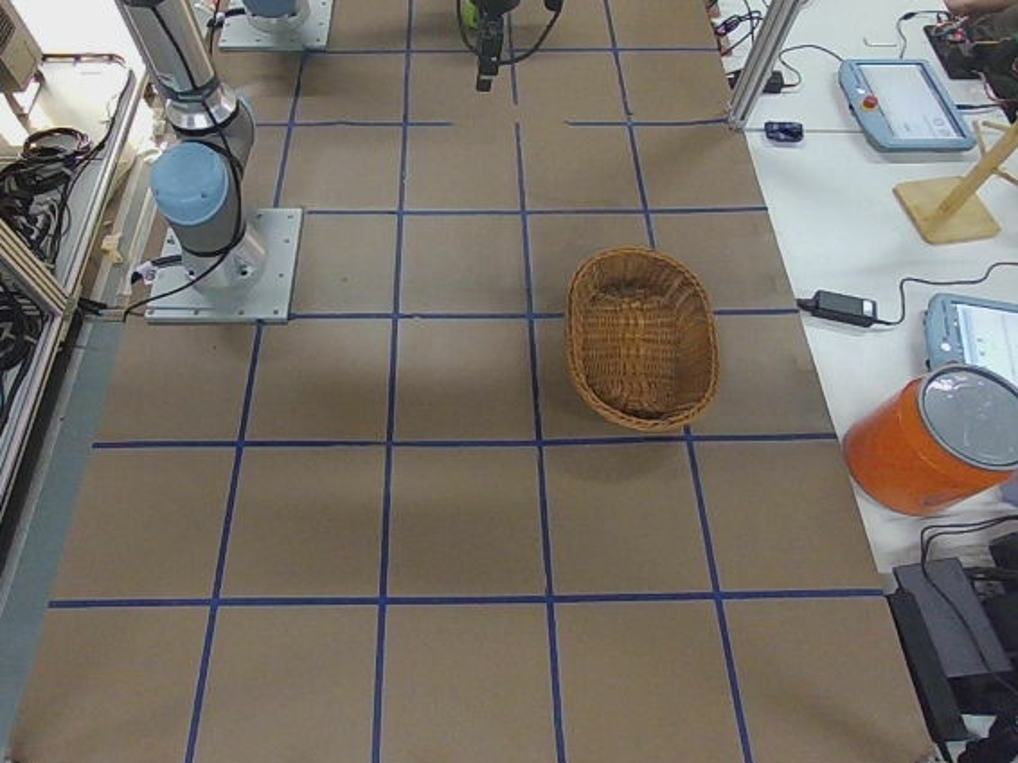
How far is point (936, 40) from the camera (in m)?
1.663
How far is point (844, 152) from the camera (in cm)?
148.0
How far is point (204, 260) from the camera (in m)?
1.134
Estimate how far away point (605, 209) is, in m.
1.302
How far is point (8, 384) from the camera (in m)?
1.853
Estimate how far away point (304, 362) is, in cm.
114.0
